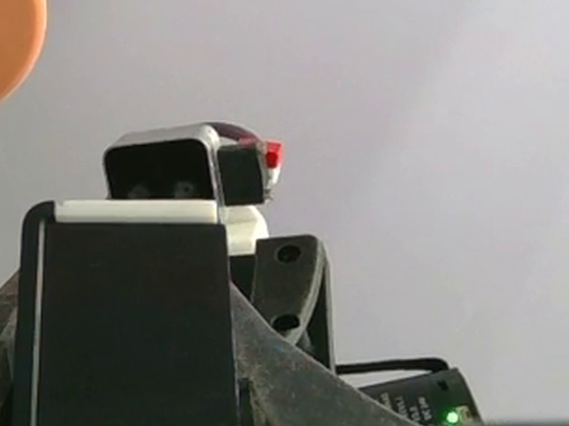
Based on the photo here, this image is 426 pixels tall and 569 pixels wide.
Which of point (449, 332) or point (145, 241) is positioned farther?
point (449, 332)

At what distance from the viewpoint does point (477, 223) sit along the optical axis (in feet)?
2.62

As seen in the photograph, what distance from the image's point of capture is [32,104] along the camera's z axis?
0.77m

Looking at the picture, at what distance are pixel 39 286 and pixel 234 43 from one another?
2.295 feet

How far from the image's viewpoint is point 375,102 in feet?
2.54

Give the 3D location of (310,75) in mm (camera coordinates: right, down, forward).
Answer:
(22, -130, 769)

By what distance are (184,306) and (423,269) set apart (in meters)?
0.73

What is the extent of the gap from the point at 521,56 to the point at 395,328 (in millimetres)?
280

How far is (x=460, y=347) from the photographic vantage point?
2.691 ft

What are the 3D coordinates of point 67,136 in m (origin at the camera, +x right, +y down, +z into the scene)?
(-0.215, -0.076, 0.771)

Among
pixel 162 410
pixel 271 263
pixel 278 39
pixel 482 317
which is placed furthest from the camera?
pixel 482 317

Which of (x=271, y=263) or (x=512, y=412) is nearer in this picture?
(x=271, y=263)

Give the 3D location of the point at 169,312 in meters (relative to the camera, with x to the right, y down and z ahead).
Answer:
(-0.012, 0.011, 0.085)

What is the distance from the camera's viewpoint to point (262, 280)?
0.834 feet

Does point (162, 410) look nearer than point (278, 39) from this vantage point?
Yes

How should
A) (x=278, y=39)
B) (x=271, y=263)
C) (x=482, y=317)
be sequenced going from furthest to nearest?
(x=482, y=317) > (x=278, y=39) > (x=271, y=263)

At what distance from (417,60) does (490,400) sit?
33.8 centimetres

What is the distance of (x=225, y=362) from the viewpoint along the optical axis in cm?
8.4

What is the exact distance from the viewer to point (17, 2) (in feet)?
1.54

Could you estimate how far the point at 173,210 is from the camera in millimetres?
90

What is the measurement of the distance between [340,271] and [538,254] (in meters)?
0.18

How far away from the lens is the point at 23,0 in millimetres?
470
